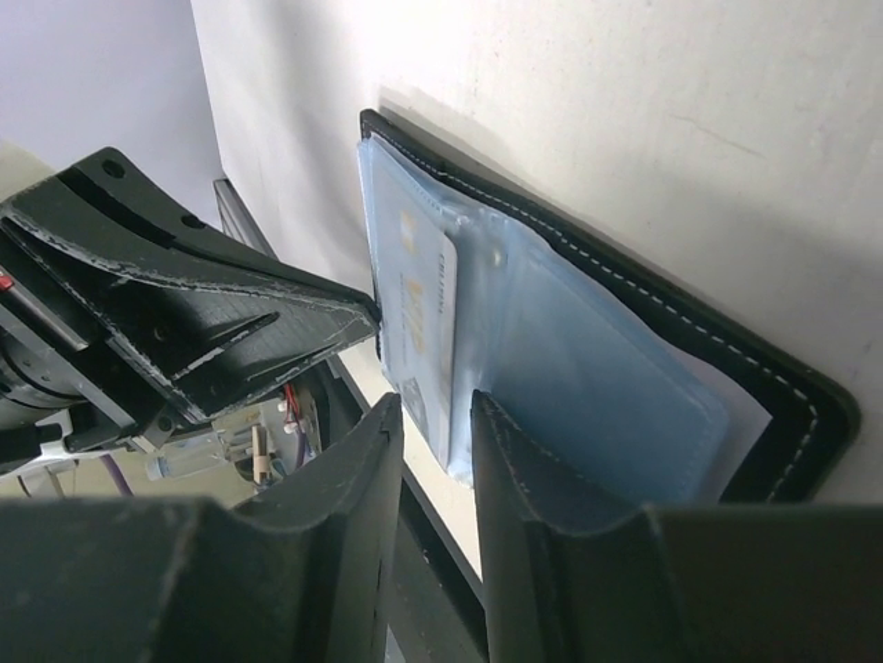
(1) Say whether the card holder at (814, 415) is less than 0.041 metres from the pincer tips. Return JSON.
Solution: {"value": false}
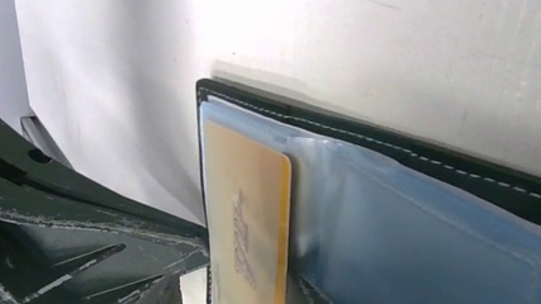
(2) Say whether the gold card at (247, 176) is less than 0.02 metres from the pincer tips. Return JSON.
Solution: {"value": false}
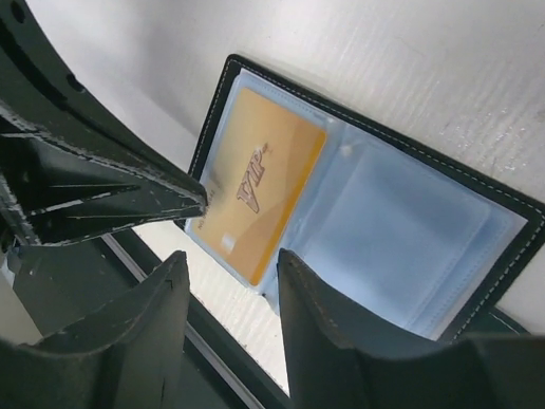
(3) Say whether the card holder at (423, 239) is less than 0.17 metres from the pincer tips. Return JSON.
Solution: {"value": true}
